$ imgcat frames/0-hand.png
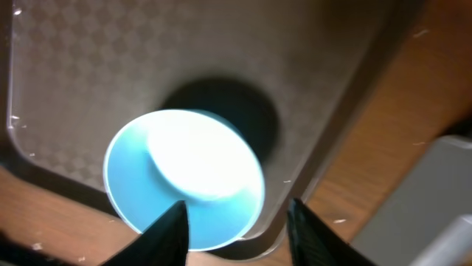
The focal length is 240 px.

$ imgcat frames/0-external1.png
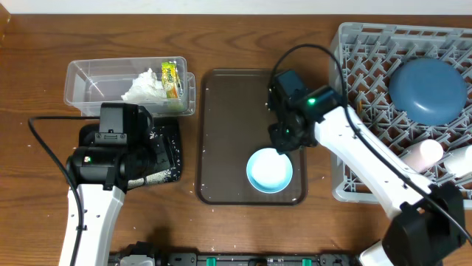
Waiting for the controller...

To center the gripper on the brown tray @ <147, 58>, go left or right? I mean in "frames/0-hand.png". Left, that's it.
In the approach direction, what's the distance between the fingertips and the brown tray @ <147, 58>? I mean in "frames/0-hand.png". Approx. 130 millimetres.
